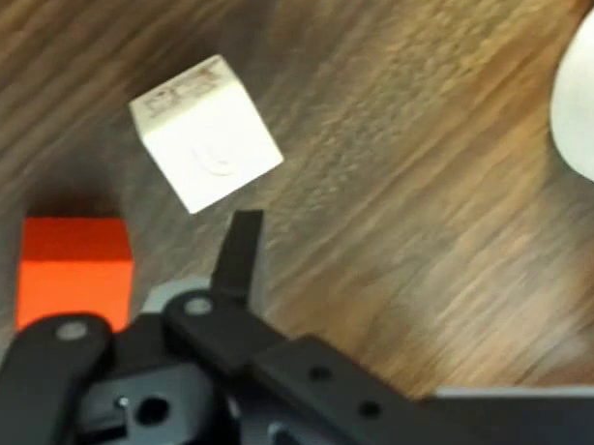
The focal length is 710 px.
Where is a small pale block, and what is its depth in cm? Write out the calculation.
Position in the image: (211, 140)
Edges: (172, 78), (236, 190)
Size in the image = √((236 − 172)² + (190 − 78)²) = 129 px
Physical size ≈ 3.8 cm
Depth = focal length × physical size / size in the image = 710 × 3.8 / 129 = 20.9 cm
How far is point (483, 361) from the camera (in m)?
0.304
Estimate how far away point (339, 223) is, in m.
0.255
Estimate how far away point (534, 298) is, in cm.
30.1
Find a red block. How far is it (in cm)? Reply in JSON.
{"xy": [74, 269], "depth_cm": 19.5}
